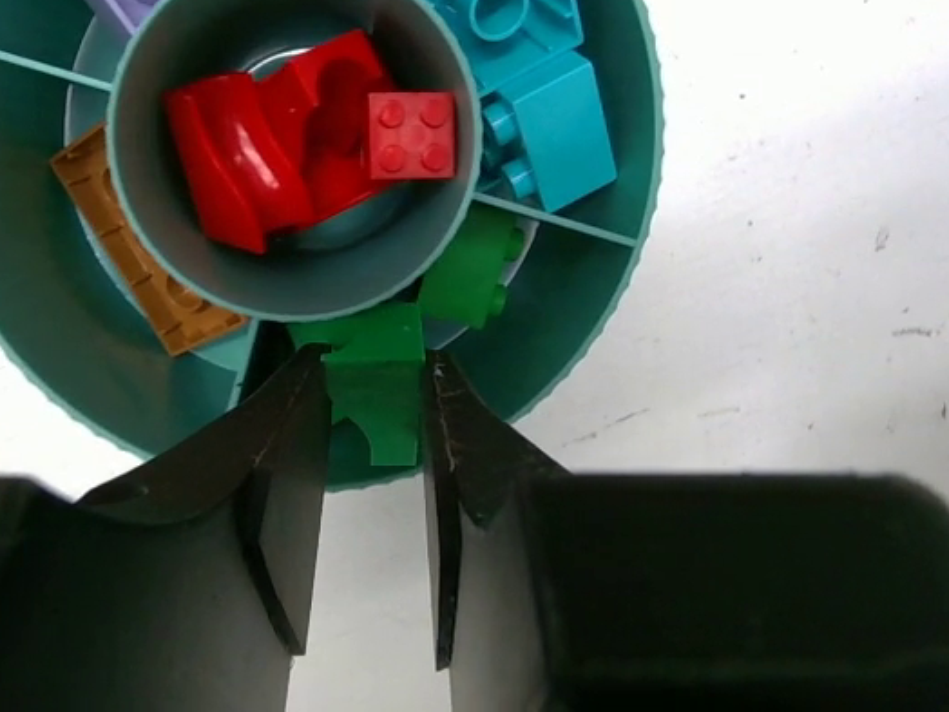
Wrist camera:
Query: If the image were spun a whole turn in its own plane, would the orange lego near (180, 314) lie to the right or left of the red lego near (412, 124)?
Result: left
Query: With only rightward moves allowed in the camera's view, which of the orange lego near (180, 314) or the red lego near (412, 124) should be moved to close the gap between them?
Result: the orange lego
